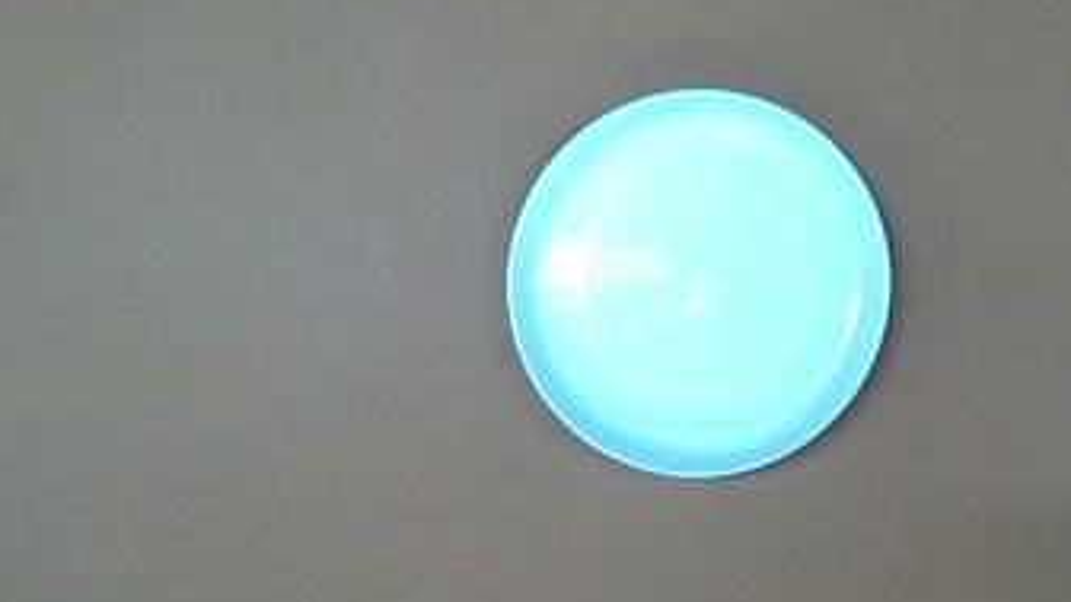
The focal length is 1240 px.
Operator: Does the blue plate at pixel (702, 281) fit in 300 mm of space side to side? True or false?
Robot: True.
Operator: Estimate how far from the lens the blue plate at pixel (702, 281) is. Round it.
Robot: Around 24 in.
